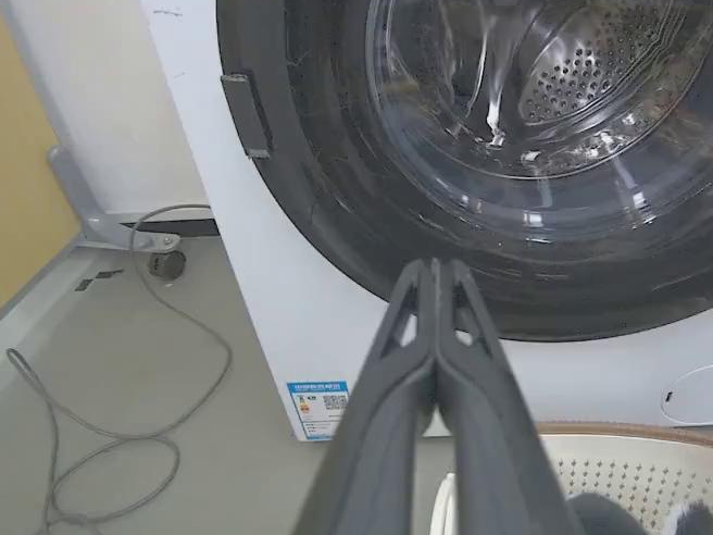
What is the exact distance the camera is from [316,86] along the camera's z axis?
39.0 centimetres

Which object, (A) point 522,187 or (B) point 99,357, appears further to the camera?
(B) point 99,357

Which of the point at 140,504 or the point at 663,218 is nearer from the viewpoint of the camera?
the point at 663,218

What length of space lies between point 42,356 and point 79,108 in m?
0.451

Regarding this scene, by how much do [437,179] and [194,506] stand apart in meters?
0.510

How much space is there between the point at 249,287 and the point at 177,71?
21.1 cm

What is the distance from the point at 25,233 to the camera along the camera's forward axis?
1.012 metres

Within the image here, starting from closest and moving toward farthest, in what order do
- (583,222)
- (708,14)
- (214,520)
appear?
1. (708,14)
2. (583,222)
3. (214,520)

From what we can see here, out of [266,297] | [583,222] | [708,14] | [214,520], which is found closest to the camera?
[708,14]

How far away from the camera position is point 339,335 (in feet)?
1.855

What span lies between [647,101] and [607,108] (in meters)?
0.033

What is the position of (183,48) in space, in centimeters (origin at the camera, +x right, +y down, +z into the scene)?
(-12.5, -15.9, 40.3)

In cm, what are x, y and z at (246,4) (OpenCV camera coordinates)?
(-7.1, -16.8, 34.9)

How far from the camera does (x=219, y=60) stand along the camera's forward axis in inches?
15.88

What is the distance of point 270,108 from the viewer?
1.272ft

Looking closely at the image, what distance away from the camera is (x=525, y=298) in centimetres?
45.6

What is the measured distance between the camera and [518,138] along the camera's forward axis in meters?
0.453

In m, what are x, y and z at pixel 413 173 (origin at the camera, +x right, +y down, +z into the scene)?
(0.048, -0.079, 0.451)

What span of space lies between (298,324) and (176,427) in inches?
13.59

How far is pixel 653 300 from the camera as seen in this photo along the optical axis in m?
0.425

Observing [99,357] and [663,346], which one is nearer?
[663,346]

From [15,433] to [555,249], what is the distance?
0.821 m

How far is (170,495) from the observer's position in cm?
71.7
